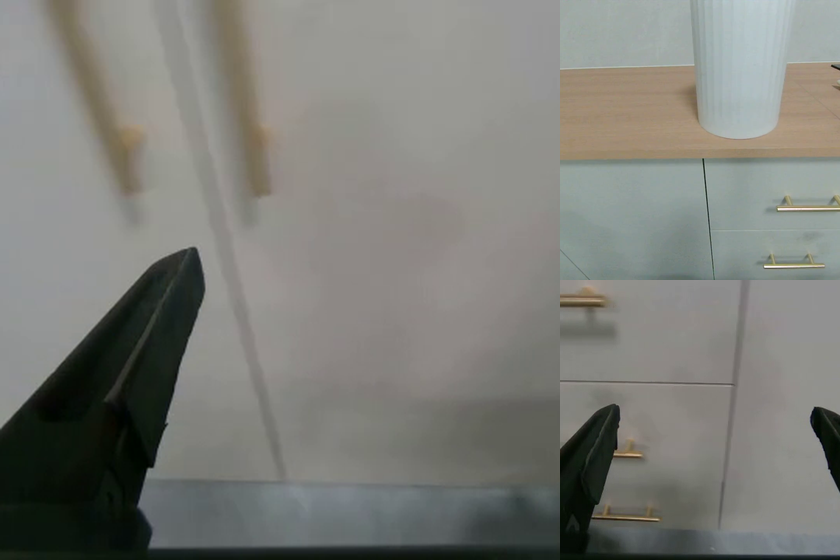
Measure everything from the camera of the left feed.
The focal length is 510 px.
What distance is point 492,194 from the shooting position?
294mm

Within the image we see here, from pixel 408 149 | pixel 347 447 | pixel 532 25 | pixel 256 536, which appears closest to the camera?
pixel 532 25

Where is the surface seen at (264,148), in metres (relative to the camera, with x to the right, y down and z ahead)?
(-0.007, -0.076, 0.293)

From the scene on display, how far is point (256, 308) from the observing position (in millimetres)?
395

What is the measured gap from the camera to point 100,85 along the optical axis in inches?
11.07

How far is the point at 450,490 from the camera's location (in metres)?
0.72

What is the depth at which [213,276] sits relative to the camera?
375 millimetres

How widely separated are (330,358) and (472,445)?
22.2 cm

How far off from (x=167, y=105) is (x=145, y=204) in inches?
2.89

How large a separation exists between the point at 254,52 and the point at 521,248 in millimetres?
209

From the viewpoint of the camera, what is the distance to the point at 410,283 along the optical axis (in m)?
0.36

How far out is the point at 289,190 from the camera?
12.32 inches

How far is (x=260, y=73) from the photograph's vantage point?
0.26 meters

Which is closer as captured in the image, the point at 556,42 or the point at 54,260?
the point at 556,42

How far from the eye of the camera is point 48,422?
81 millimetres

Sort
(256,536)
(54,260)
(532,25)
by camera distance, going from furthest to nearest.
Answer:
(256,536)
(54,260)
(532,25)

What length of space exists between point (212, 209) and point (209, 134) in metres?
0.05

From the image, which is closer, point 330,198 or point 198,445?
point 330,198

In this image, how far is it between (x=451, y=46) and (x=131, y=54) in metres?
0.16

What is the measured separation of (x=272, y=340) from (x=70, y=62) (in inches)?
9.46

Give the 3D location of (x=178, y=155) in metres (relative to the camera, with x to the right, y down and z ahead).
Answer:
(-0.058, -0.073, 0.307)

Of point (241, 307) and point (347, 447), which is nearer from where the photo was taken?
point (241, 307)

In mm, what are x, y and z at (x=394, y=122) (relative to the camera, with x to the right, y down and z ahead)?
(63, -88, 271)
